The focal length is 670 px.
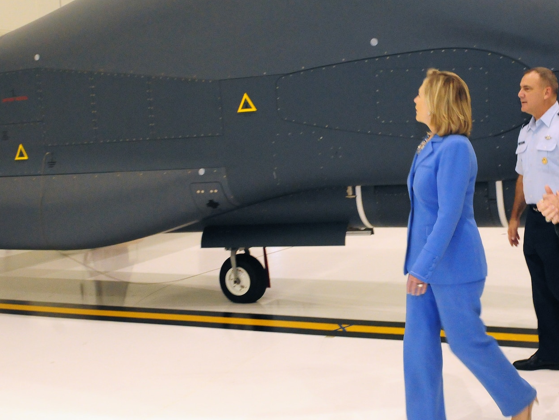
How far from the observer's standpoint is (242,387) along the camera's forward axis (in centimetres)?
390

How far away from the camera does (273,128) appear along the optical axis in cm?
467

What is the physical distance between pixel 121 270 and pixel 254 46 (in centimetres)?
389

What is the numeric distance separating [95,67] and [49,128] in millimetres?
724

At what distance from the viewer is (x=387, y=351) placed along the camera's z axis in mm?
4272

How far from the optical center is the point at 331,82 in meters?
4.45

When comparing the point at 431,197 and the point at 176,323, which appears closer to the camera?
the point at 431,197

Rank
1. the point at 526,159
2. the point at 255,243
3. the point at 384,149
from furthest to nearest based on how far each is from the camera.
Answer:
the point at 255,243 → the point at 384,149 → the point at 526,159

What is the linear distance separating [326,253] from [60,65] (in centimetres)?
368

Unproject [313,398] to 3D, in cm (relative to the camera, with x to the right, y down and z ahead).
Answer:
(19, 102, 365)

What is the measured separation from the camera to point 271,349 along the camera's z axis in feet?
14.7

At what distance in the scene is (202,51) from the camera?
4.83 m

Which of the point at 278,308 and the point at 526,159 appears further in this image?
the point at 278,308

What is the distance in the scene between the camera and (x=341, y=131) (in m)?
4.49

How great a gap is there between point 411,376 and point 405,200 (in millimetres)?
2011

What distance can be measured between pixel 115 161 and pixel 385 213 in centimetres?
212

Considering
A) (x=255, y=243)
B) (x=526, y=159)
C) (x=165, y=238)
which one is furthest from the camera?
(x=165, y=238)

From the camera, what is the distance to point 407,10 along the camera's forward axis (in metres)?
4.20

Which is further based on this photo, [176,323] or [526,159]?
[176,323]

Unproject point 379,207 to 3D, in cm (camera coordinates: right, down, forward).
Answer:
(72, -2, 483)

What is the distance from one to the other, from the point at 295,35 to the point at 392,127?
908 millimetres

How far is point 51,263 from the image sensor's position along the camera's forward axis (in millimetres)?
8711

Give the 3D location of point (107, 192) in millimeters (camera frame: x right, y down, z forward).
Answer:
(-1318, -134, 5302)
